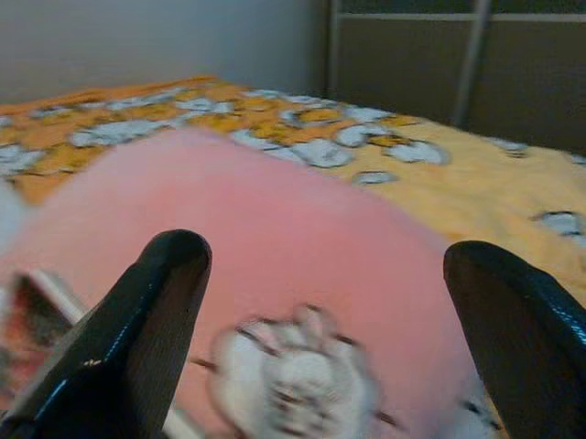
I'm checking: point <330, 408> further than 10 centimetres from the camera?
Yes

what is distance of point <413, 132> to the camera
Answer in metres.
0.81 metres

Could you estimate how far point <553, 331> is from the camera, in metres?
0.06 metres

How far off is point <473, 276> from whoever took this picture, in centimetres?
9 centimetres

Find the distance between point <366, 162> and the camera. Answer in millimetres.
666 millimetres

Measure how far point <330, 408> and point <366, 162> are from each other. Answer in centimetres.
54 centimetres

